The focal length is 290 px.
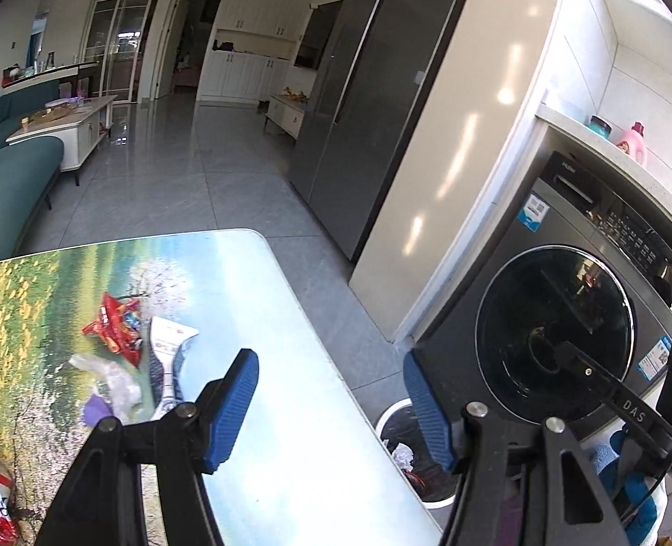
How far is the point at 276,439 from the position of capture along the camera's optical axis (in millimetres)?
241

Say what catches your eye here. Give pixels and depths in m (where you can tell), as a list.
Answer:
- table (288, 453): 0.234 m
- bin (393, 419)

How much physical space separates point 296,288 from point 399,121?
2.464ft

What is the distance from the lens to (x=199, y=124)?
2590 mm

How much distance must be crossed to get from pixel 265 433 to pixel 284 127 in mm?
2932

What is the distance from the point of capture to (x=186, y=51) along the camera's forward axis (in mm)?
3457

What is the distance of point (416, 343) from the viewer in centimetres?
108.3

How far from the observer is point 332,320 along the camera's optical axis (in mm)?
1049

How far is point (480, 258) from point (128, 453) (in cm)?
91.9

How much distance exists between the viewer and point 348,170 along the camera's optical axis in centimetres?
124.8

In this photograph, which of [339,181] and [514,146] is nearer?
[514,146]

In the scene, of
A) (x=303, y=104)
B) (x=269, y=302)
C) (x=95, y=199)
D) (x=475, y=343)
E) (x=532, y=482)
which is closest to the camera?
(x=532, y=482)

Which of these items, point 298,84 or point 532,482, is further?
point 298,84

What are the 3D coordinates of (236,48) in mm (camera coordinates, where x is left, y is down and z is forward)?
(1612, -3689, 3430)

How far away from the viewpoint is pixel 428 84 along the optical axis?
79.8cm

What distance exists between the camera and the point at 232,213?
138.9 cm

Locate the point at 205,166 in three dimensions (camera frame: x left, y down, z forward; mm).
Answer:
(900, -743, 1755)

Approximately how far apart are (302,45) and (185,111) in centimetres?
172.1
